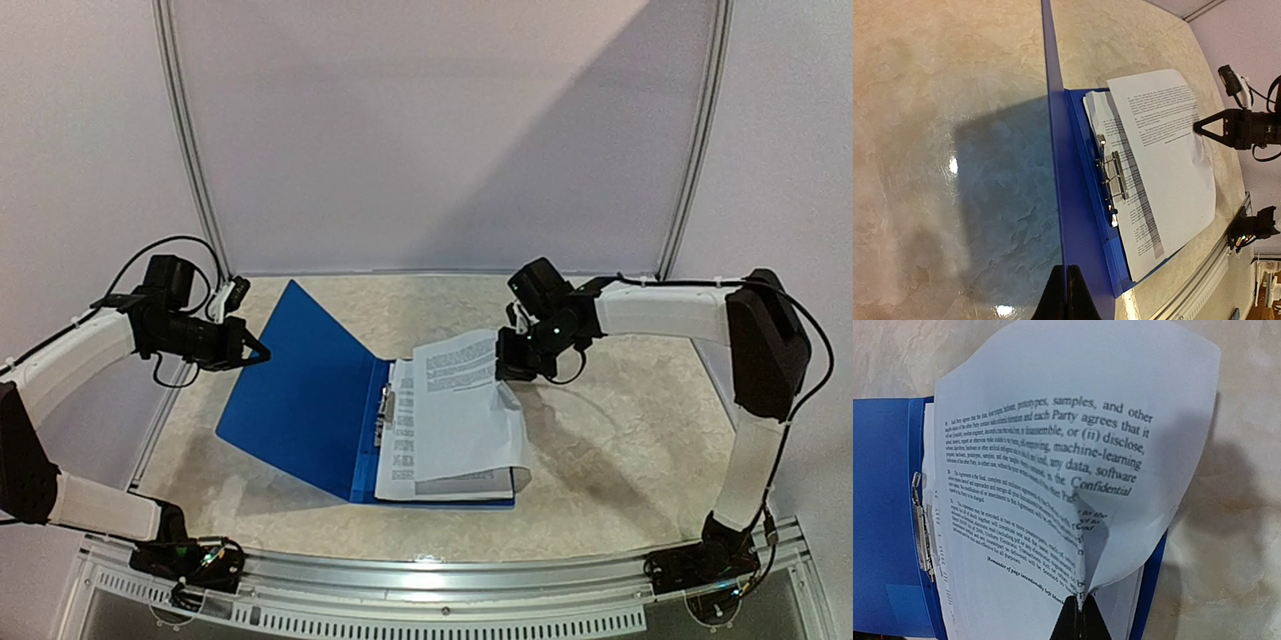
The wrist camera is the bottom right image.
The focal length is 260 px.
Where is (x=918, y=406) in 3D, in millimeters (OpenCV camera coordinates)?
(-154, -75, 228)

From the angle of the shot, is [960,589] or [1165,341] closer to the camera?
[1165,341]

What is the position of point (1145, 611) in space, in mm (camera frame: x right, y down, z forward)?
(50, 87, 147)

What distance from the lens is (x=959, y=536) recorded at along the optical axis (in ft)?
0.565

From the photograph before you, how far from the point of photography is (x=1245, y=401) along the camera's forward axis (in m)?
0.110

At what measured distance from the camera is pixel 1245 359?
0.105m

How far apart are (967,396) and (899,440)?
0.146 metres

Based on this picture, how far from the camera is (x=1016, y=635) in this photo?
15.8cm

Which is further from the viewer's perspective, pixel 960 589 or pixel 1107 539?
pixel 960 589

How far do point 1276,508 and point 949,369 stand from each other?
27.2cm

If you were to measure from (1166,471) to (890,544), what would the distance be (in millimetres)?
302

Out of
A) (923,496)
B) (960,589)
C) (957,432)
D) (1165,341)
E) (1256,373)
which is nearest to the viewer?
(1165,341)

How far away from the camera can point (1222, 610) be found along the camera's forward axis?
0.125 meters

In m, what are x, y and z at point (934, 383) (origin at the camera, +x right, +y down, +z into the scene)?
(-0.131, -0.094, 0.217)

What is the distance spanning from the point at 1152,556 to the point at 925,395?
0.250 metres

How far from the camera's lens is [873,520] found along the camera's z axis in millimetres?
234

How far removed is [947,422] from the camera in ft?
0.530

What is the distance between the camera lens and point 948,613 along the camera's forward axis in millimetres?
244

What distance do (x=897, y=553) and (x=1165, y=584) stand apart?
28.6cm

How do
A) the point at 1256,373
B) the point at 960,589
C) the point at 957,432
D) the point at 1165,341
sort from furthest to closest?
the point at 960,589
the point at 957,432
the point at 1256,373
the point at 1165,341

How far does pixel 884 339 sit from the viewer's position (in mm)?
277

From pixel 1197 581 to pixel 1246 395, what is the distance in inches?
4.37

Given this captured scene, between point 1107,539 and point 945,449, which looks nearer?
point 1107,539
